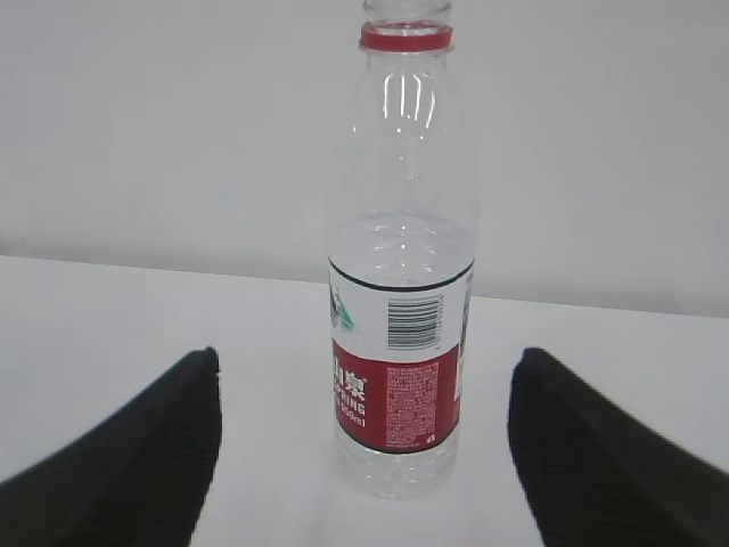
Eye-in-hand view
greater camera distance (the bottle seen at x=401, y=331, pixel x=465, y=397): pixel x=465, y=397
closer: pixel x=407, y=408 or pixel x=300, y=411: pixel x=407, y=408
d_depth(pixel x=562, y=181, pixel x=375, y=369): 16.3 cm
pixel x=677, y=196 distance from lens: 39.2 cm
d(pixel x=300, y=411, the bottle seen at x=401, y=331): 13.2 cm
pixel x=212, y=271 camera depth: 49.2 cm
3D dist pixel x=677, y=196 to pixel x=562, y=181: 7.8 cm
